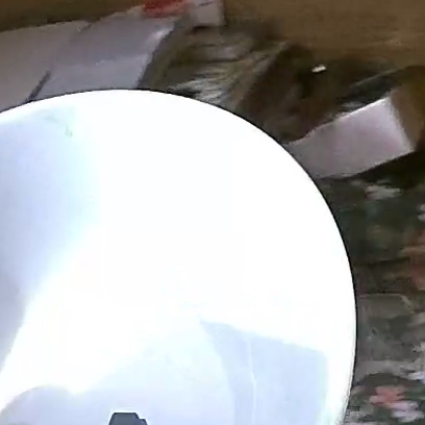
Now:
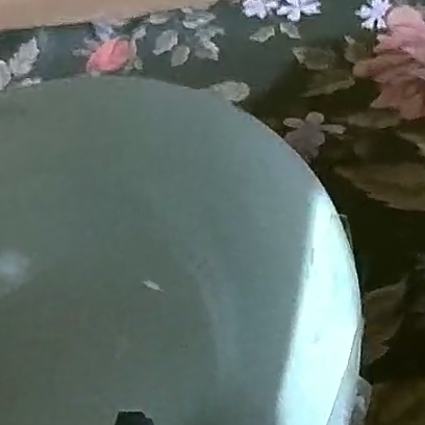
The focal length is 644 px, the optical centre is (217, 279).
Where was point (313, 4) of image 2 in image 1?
out of view
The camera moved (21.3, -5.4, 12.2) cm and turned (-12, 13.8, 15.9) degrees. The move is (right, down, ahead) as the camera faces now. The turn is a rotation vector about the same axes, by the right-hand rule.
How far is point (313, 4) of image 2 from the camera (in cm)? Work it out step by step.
In image 1: out of view, so can't triangulate
Depth ≈ 23.4 cm
